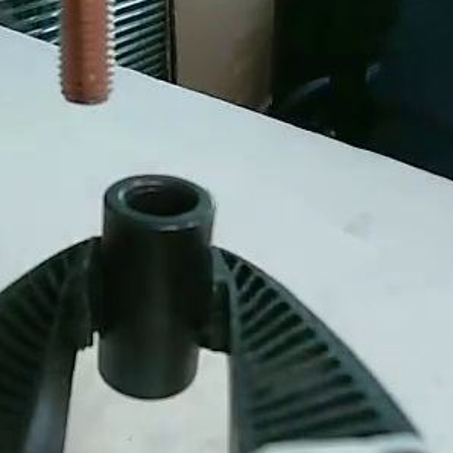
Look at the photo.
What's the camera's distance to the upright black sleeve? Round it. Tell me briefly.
About 5 in.
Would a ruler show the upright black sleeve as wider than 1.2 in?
no
